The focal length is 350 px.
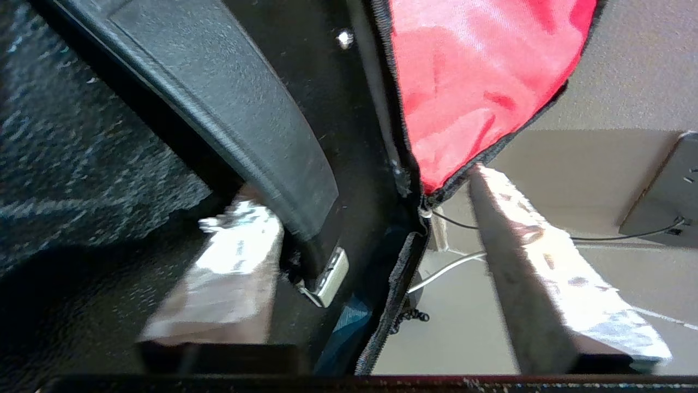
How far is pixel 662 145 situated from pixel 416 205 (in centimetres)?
26.2

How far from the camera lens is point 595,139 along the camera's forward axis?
14.06 inches

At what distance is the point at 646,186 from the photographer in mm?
371

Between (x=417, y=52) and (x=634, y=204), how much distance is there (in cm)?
36.1

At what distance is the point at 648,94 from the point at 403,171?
24.2 cm

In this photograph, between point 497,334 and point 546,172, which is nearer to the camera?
point 546,172

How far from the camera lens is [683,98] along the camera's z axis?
0.286 m

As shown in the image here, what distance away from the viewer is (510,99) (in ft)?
0.726

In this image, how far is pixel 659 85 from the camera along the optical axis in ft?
0.940

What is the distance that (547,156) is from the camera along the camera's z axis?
0.408 metres

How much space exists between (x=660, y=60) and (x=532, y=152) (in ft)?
0.501

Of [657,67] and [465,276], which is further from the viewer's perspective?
[465,276]

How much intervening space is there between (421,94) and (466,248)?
55.6 centimetres

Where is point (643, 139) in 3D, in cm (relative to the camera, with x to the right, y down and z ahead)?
(27.6, -5.9, 33.0)

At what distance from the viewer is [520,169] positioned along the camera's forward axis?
1.465ft

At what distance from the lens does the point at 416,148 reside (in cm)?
21.9

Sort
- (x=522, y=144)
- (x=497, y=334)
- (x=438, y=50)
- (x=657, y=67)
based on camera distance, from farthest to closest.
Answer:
(x=497, y=334) > (x=522, y=144) > (x=657, y=67) > (x=438, y=50)

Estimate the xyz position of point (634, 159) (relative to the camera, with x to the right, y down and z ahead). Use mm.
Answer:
(285, -43, 352)

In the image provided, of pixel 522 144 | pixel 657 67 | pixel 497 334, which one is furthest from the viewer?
pixel 497 334

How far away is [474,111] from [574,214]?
33.9 centimetres

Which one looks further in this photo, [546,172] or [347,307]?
[546,172]

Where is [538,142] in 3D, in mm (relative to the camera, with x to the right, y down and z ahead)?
(211, -66, 396)

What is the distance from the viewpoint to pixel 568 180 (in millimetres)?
421
